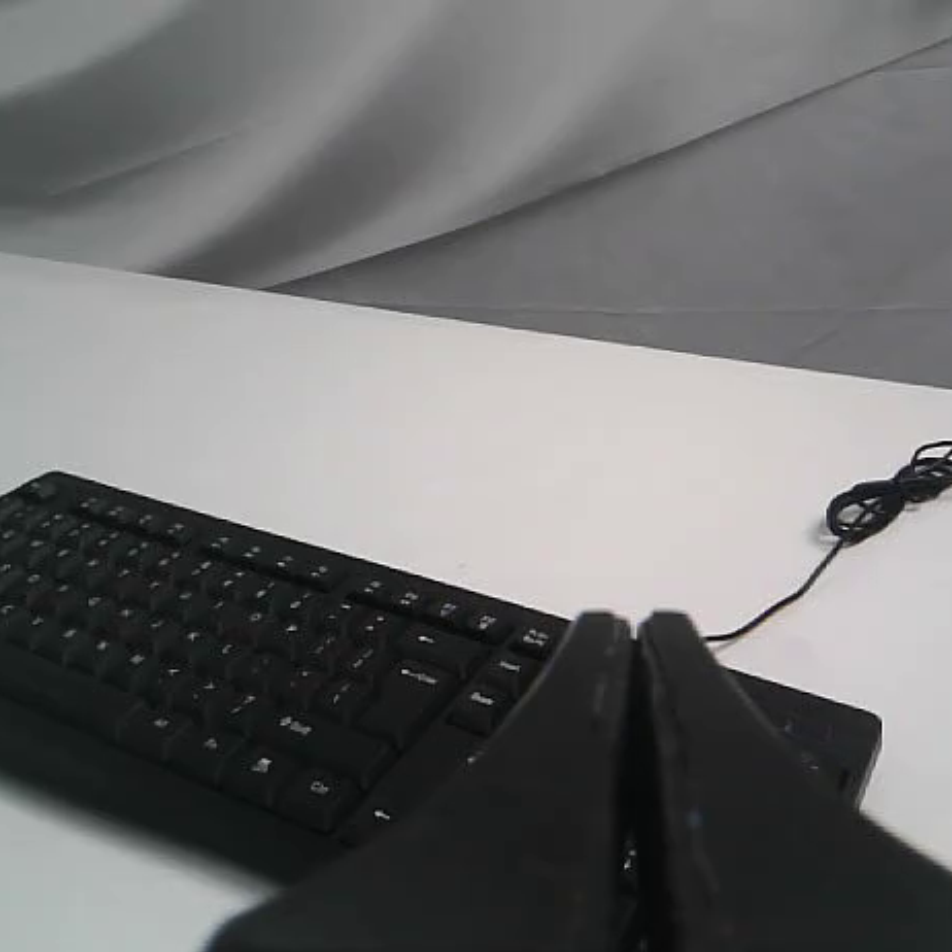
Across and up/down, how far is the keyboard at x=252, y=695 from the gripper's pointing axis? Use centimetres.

13.2 centimetres to the left; 13.7 centimetres down

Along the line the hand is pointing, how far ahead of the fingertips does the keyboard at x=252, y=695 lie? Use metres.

0.217 metres

